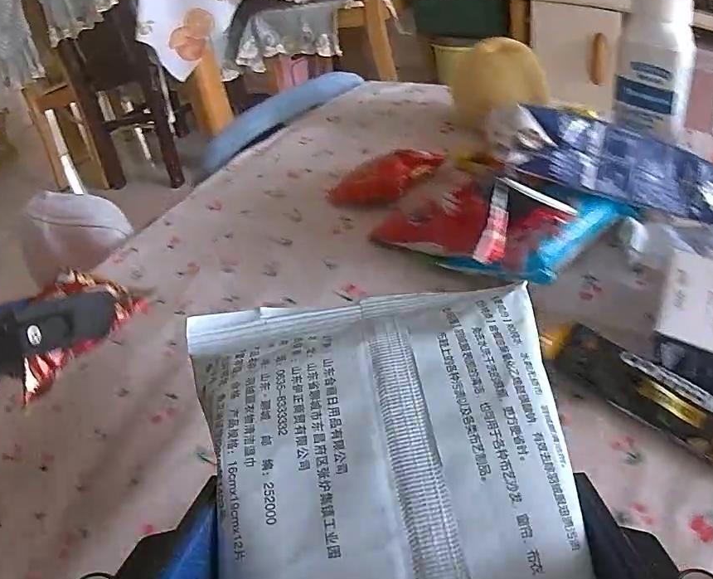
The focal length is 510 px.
which is deeper the point at column 90, row 302 or the point at column 132, row 68 Answer: the point at column 132, row 68
When you look at this picture and think about how far things are from the camera, which would you say is nearer, the point at column 662, row 453 or the point at column 123, row 435? Answer: the point at column 662, row 453
Estimate the distance between the camera and the point at column 201, row 200. Use cm. Answer: approximately 38.2 cm
Tell me how far into the scene the point at column 103, row 290 sits, measured from the camera. Use cm. Answer: approximately 17.9 cm
